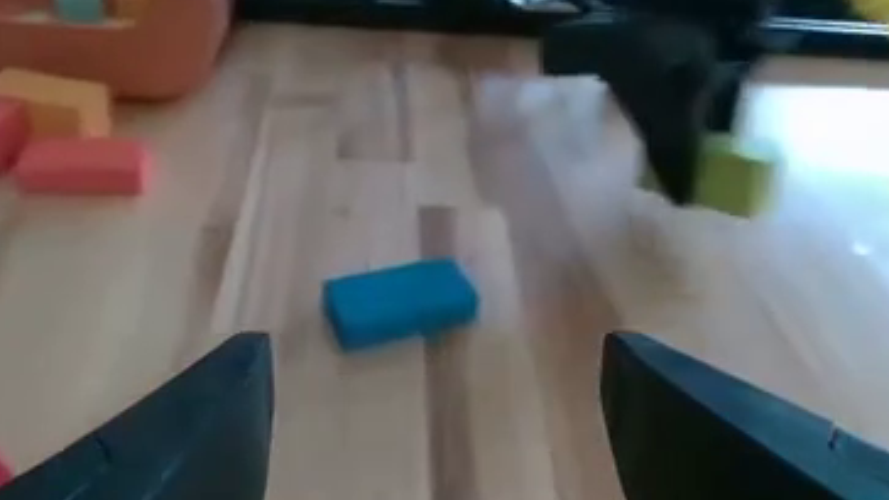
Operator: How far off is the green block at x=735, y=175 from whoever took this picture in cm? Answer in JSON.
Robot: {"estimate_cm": 37.6}
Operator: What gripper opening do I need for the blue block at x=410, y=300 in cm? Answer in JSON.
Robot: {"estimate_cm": 2.9}
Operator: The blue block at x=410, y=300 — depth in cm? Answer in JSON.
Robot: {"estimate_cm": 32.7}
